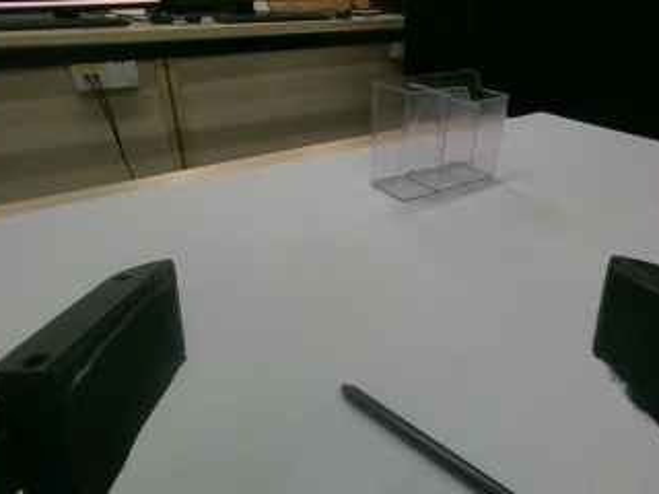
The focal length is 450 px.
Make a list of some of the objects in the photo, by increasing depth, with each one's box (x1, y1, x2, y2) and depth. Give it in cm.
1. black pen: [342, 385, 513, 494]; 19.8 cm
2. clear plastic pen holder: [371, 72, 507, 200]; 40.4 cm
3. white power outlet: [70, 62, 140, 93]; 129.4 cm
4. black keyboard: [212, 12, 332, 25]; 162.9 cm

